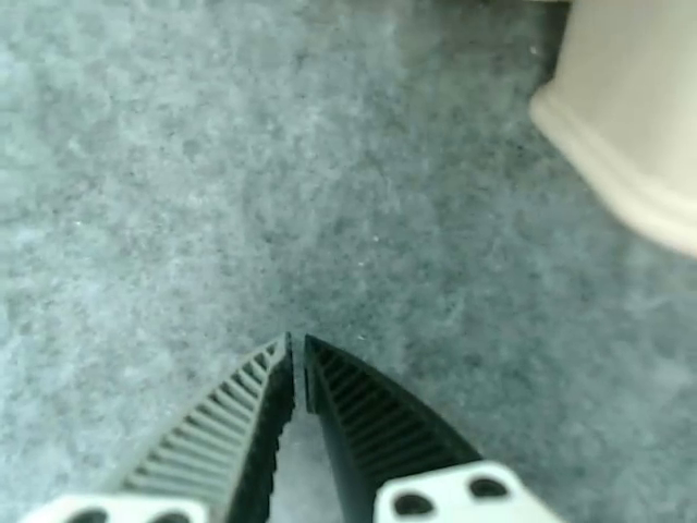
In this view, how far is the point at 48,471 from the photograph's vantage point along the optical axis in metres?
0.124

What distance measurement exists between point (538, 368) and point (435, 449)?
57 mm

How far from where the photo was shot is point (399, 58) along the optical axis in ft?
0.413

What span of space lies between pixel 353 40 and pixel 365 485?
0.103 m

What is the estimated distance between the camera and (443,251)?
0.418 feet

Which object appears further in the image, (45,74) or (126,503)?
(45,74)

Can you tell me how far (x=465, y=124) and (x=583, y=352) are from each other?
0.220 ft

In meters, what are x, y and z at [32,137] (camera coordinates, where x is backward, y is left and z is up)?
(-0.122, 0.078, 0.031)

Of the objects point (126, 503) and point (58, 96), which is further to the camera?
point (58, 96)

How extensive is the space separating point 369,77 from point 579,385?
0.097m

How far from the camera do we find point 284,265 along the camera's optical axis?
0.126 metres

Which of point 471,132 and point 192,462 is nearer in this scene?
point 192,462

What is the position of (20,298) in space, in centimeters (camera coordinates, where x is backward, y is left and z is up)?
(-12.3, 8.1, -0.9)

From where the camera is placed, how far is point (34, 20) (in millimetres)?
122

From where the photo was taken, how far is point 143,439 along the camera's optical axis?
0.410 feet

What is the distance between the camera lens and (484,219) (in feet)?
0.419

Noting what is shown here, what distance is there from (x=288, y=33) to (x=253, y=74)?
1.4 centimetres

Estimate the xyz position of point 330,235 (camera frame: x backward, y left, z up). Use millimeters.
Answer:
(-126, 4, 7)

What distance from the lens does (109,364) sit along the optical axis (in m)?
0.124

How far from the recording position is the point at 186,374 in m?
0.125

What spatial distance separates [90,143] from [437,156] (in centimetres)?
8.7
